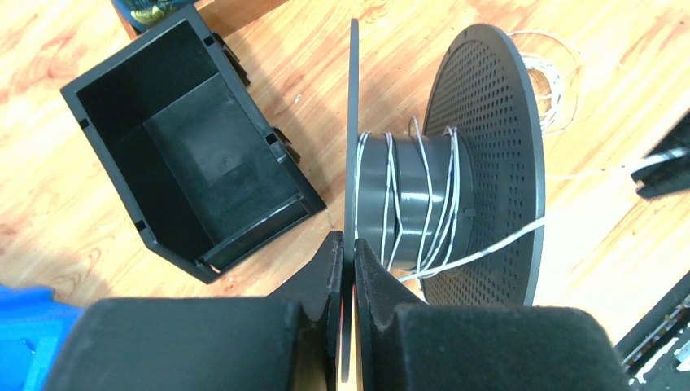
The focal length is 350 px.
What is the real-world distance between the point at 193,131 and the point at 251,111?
115 mm

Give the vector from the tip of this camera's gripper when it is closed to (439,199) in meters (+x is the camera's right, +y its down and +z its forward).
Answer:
(0.044, -0.018, 0.022)

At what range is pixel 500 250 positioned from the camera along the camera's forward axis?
0.466 feet

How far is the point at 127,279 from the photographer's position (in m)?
0.33

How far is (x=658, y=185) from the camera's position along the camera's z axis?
0.12 meters

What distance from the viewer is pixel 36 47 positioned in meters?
0.35

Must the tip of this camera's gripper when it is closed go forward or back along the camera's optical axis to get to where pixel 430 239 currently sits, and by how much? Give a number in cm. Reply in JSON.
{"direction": "forward", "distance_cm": 2.7}

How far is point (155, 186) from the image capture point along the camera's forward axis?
29.1cm

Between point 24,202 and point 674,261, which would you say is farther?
point 24,202

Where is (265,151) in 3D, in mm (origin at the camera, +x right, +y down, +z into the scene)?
(-80, -44, 327)

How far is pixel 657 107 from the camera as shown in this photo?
312 mm

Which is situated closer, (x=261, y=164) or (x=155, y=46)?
(x=155, y=46)

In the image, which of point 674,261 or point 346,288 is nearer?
point 346,288

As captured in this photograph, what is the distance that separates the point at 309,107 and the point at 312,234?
11.8 cm

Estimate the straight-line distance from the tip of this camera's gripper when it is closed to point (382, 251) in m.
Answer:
0.03

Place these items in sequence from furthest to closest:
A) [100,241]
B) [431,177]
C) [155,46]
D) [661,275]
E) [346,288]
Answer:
[100,241] → [661,275] → [155,46] → [431,177] → [346,288]

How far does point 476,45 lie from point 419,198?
81 mm

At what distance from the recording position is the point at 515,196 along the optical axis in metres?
0.13

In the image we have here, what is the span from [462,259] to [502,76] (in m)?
0.08

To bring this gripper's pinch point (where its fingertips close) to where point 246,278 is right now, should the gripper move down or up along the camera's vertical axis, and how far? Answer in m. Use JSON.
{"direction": "down", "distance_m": 0.054}

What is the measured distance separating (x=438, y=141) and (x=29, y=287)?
39.2 centimetres

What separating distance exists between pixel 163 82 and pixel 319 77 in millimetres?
138

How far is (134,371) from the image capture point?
0.098 feet

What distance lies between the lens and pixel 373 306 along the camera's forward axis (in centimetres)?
7.6

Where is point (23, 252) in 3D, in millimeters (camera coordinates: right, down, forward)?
(-316, 52, 334)

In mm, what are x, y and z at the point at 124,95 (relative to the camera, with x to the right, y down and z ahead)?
(-190, -87, 291)

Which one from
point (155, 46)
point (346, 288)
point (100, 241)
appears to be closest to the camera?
point (346, 288)
